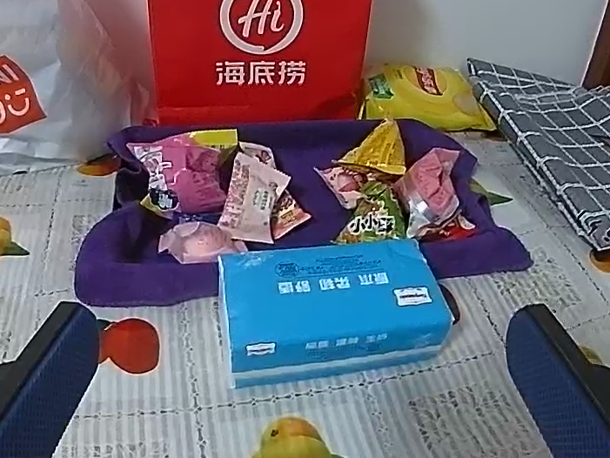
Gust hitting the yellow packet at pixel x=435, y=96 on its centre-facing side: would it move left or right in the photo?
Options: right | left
right

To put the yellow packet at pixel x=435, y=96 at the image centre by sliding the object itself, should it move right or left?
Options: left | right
left

